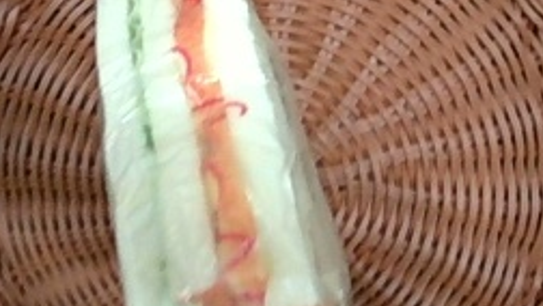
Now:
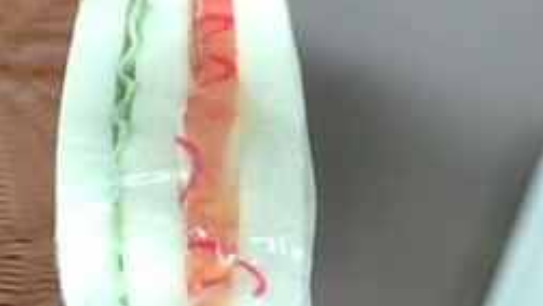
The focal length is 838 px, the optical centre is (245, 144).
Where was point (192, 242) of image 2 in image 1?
moved
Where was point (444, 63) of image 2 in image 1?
out of view
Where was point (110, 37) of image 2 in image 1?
moved
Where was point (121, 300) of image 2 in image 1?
moved
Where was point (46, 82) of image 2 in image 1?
[353, 258]
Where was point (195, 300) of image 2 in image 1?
moved
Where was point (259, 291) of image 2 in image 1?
moved
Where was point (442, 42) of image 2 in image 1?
out of view
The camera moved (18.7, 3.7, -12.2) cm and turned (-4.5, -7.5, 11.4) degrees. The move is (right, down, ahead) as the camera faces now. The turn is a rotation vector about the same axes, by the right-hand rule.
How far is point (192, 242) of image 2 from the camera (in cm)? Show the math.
Match in image 1: it moved, so can't triangulate
Estimated depth ≈ 14.6 cm
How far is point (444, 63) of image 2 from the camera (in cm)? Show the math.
Match in image 1: out of view, so can't triangulate
Estimated depth ≈ 41.0 cm
